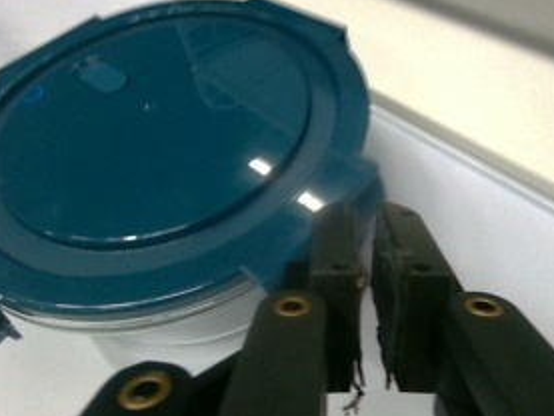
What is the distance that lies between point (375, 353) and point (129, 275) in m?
0.101

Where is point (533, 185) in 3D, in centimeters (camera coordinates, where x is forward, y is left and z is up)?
(18.3, -11.4, 1.0)

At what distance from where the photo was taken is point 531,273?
167 mm

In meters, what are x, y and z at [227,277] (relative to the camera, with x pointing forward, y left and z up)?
(0.092, 0.010, -0.014)

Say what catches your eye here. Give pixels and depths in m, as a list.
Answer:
- teal lid (145, 149): 0.128 m

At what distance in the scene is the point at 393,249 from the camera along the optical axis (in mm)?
82

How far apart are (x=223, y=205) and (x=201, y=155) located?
24 millimetres

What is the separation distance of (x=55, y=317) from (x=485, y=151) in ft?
0.588

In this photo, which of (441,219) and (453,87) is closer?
(441,219)

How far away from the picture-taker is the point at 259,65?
0.158m

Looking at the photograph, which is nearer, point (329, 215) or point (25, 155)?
point (329, 215)

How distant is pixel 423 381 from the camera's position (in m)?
0.076

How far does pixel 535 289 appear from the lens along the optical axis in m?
0.163

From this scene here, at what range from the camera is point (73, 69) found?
173 mm

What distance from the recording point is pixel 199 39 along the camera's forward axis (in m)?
0.175

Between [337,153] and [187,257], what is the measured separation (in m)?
0.046

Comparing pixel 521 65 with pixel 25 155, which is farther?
pixel 521 65

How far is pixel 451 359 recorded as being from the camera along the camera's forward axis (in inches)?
2.70
